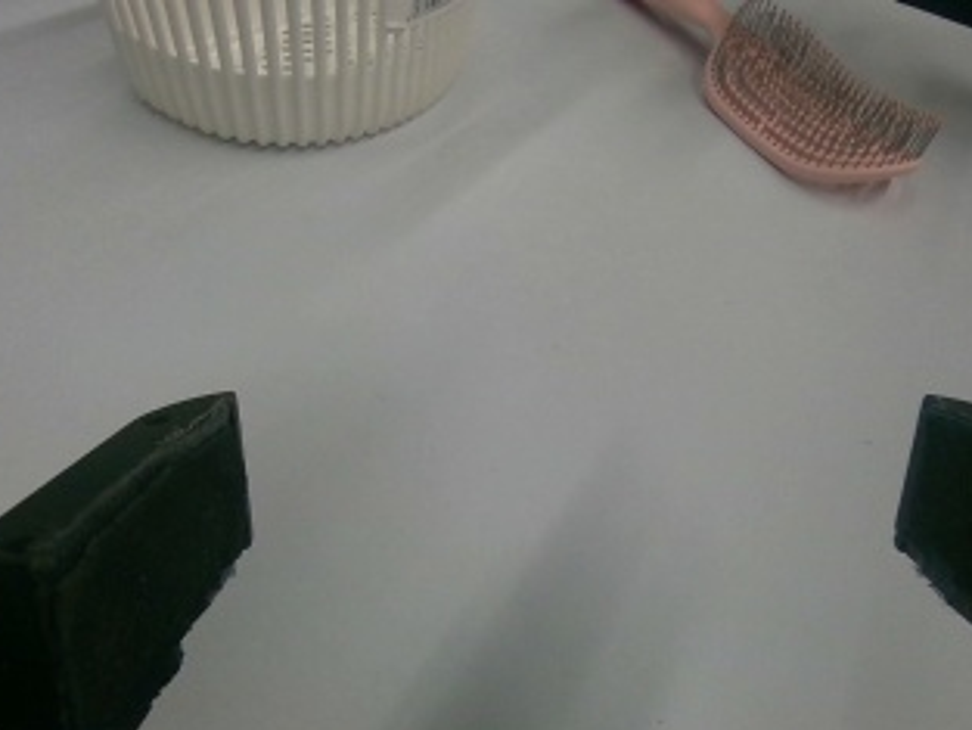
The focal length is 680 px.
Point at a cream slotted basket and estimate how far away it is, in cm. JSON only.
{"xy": [268, 69], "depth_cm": 23.1}
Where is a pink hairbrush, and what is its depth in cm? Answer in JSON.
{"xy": [830, 132], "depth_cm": 32.5}
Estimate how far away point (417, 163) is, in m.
0.272
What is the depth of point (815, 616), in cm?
17.6
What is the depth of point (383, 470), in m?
0.182
